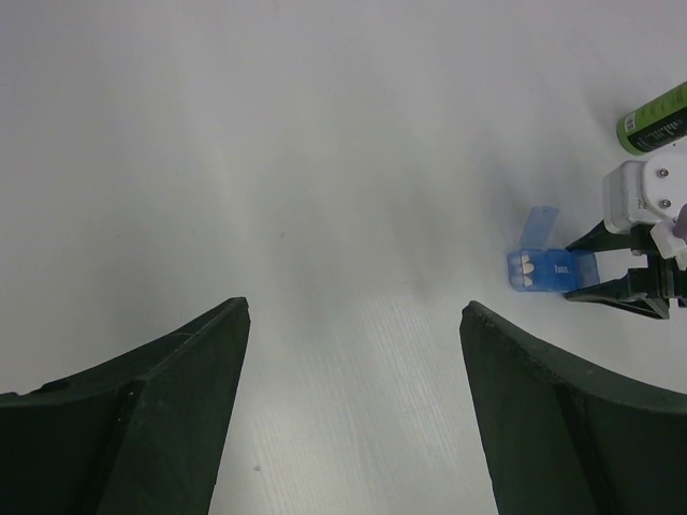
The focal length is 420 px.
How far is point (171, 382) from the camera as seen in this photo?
88mm

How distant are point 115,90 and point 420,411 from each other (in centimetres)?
35.9

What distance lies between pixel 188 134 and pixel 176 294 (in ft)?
0.428

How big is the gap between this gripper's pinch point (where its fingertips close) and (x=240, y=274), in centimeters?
20.1

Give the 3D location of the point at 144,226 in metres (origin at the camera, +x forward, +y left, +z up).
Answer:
(0.318, 0.156, 0.024)

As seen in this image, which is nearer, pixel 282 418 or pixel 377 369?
pixel 282 418

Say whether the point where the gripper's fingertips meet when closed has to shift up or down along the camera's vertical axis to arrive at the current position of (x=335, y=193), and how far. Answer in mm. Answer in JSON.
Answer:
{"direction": "up", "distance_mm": 75}

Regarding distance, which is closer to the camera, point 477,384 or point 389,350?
point 477,384

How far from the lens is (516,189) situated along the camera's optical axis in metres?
0.416

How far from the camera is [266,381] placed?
0.320 m

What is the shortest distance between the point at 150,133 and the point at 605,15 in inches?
21.04

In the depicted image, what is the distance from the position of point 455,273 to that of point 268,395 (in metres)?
0.192

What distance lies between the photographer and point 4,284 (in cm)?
28.6

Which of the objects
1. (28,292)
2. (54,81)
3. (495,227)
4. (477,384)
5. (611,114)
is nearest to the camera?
(477,384)

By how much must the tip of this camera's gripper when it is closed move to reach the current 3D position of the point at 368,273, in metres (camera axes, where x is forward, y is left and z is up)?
(0.209, -0.016, 0.006)

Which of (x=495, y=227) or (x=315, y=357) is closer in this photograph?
(x=315, y=357)

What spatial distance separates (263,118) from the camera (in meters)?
0.360

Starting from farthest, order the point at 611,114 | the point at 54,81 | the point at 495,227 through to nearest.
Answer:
1. the point at 611,114
2. the point at 495,227
3. the point at 54,81

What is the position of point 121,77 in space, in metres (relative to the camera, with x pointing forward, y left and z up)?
(0.334, 0.183, 0.146)

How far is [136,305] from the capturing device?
0.306 m

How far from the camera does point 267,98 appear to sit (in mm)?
365

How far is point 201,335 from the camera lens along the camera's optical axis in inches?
4.20

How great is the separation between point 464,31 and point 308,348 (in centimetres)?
36.1

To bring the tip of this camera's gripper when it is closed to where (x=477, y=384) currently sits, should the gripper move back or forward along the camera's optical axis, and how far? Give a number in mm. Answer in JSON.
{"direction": "back", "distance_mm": 22}

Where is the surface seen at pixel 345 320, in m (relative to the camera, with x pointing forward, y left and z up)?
(0.345, 0.003, -0.051)

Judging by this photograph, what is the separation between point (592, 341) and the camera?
1.333 ft

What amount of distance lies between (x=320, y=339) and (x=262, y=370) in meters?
0.051
